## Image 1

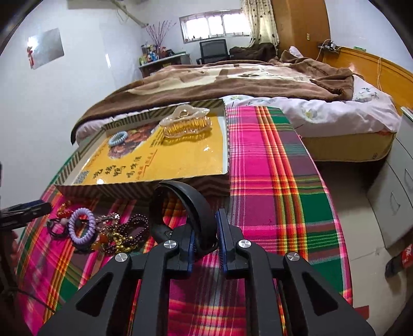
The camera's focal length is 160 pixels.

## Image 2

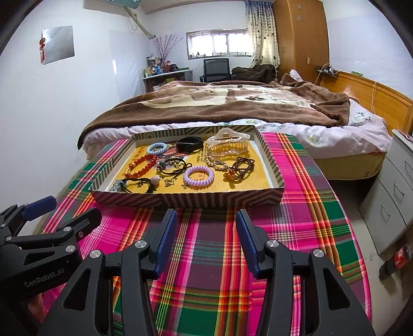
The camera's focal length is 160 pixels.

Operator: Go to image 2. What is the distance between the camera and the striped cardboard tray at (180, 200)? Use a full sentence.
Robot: Relative to the camera, the striped cardboard tray at (180, 200) sits at a depth of 21.6 cm.
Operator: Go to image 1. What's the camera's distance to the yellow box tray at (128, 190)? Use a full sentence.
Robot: From the lens, the yellow box tray at (128, 190) is about 17.3 cm away.
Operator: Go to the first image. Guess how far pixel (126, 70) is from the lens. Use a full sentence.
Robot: Relative to the camera, pixel (126, 70) sits at a depth of 168.8 cm.
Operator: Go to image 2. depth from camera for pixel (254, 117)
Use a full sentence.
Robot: From where the picture was taken, pixel (254, 117) is about 65.3 cm away.
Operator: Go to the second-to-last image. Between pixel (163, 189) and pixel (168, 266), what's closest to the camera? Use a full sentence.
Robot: From the camera's viewpoint, the closer of pixel (163, 189) and pixel (168, 266) is pixel (168, 266).
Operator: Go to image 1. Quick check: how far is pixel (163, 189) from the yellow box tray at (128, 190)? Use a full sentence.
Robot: The actual distance between pixel (163, 189) and the yellow box tray at (128, 190) is close to 7.4 cm.
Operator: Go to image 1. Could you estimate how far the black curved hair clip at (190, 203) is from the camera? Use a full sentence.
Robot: In camera coordinates, the black curved hair clip at (190, 203) has a depth of 10.2 cm.
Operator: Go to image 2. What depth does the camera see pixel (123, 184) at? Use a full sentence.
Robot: In camera coordinates, pixel (123, 184) has a depth of 26.3 cm.
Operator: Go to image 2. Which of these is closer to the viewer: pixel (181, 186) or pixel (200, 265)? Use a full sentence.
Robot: The nearer to the camera, of pixel (181, 186) and pixel (200, 265), is pixel (200, 265).
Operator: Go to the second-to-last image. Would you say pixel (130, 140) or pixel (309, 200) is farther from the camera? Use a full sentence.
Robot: Of pixel (130, 140) and pixel (309, 200), the more distant from the viewpoint is pixel (130, 140).
